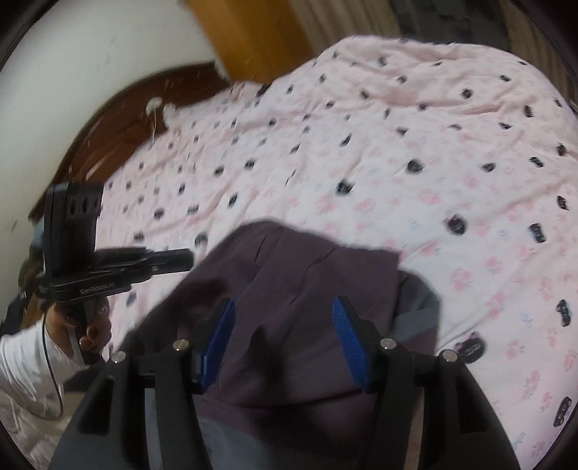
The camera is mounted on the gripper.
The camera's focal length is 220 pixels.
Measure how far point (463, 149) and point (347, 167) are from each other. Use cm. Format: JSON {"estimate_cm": 21.5}
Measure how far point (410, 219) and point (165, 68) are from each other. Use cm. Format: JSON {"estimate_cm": 177.2}
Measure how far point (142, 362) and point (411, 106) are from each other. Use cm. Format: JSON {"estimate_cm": 64.2}
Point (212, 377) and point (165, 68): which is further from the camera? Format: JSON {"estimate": "point (165, 68)"}
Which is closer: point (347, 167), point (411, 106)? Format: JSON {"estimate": "point (347, 167)"}
